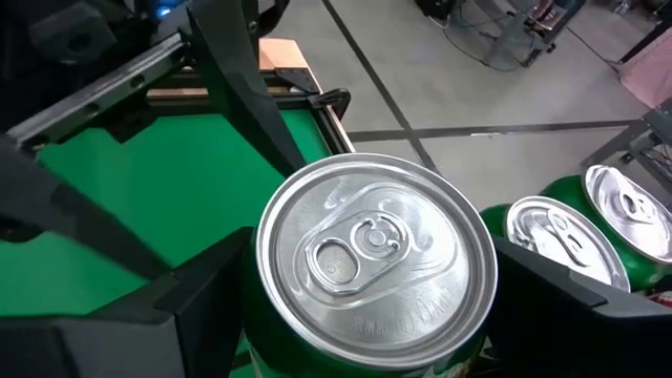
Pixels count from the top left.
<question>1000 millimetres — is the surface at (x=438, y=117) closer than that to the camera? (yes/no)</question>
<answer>No</answer>
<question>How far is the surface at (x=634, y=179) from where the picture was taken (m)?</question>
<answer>Close to 2.373 metres.</answer>
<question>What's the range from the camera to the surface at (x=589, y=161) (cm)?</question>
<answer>Somewhere near 232.2 centimetres.</answer>
